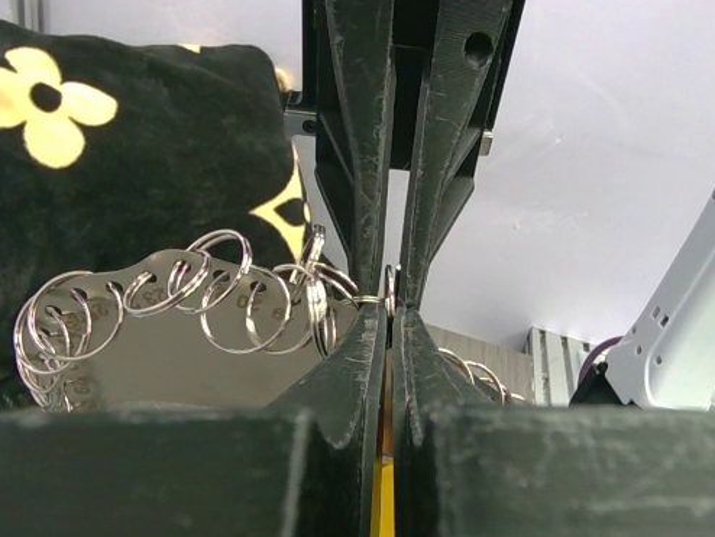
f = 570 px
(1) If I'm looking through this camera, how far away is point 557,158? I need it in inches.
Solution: approximately 26.0 inches
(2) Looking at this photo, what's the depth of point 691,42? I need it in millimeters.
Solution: approximately 577 millimeters
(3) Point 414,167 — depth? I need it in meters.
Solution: approximately 0.158 meters
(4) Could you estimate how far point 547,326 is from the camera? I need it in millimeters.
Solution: approximately 758 millimeters
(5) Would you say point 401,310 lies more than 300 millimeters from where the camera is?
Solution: nope
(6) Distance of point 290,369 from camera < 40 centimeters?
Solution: yep
